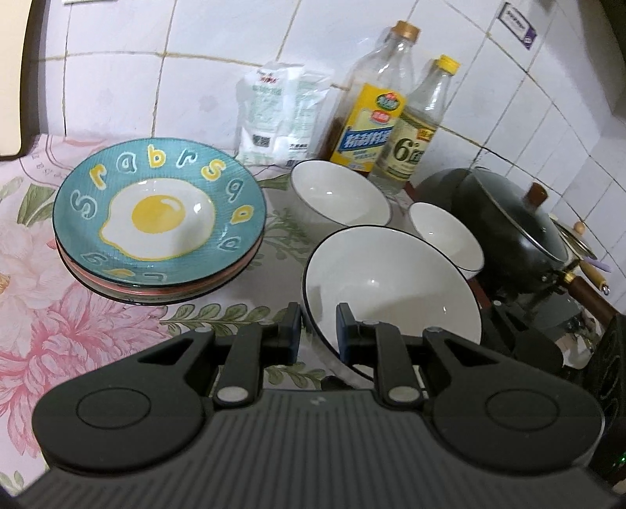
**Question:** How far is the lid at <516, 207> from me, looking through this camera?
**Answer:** 0.393 m

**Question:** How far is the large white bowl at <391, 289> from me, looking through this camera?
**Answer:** 0.216 m

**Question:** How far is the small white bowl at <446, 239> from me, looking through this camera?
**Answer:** 0.377 m

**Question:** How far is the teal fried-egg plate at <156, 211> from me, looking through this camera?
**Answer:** 0.244 m

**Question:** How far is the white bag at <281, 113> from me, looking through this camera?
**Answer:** 0.351 m

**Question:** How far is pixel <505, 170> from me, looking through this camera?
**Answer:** 0.606 m

